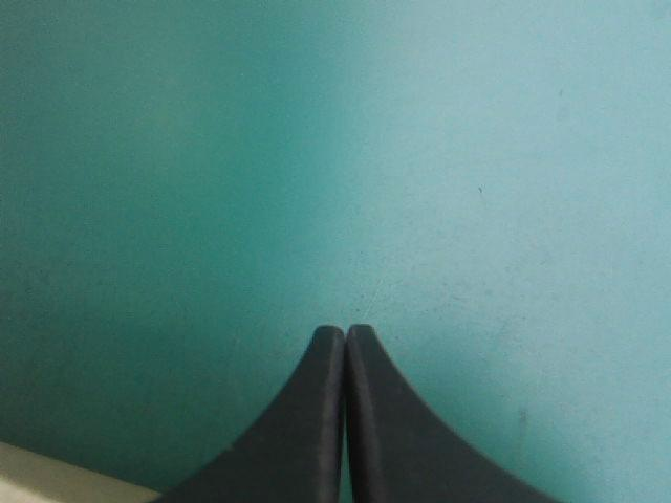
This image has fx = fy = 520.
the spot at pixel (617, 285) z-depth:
32.9 cm.
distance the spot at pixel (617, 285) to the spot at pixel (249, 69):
30.5 cm.
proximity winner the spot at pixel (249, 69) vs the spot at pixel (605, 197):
The spot at pixel (605, 197).
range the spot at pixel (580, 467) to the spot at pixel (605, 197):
16.9 cm.
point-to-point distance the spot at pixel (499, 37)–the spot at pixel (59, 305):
38.1 cm.
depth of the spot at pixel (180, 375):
36.4 cm.
